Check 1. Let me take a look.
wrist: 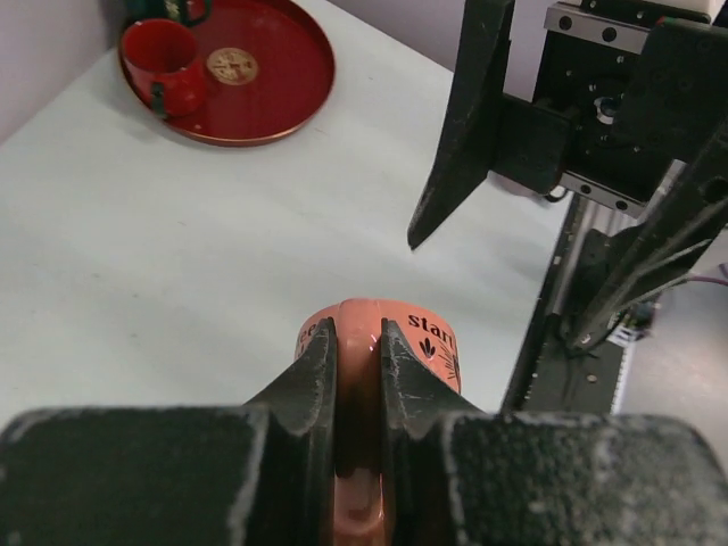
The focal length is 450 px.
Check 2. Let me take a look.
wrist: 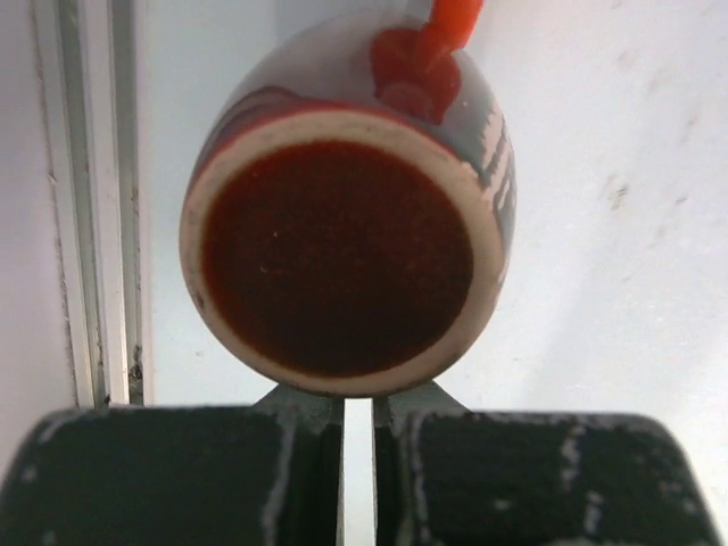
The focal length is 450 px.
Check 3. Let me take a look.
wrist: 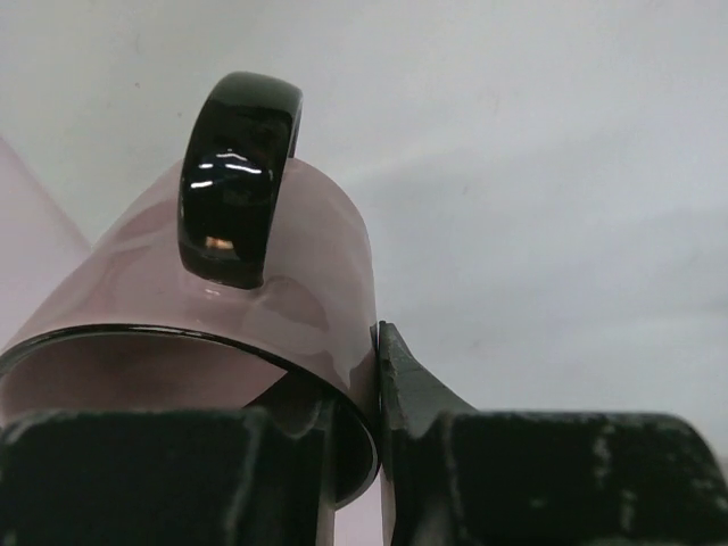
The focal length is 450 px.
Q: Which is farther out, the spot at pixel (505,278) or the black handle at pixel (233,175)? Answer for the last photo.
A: spot at pixel (505,278)
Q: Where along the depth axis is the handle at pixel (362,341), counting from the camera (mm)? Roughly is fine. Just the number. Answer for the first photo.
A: 123
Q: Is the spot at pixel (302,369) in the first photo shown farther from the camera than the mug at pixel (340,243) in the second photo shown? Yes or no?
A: yes
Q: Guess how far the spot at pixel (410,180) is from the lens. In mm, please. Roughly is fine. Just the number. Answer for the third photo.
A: 371
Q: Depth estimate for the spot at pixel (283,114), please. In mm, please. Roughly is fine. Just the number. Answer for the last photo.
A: 74
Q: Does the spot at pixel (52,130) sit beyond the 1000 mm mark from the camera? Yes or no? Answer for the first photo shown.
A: no
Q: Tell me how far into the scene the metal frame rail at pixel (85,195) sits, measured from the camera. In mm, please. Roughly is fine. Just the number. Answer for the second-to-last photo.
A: 191
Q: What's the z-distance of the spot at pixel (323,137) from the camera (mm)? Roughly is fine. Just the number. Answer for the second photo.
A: 68
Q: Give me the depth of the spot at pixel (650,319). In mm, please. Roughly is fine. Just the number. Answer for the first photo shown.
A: 656
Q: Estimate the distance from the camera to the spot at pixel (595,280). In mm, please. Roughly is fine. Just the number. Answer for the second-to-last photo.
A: 174
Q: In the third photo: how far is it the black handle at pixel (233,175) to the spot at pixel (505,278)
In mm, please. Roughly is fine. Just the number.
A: 356
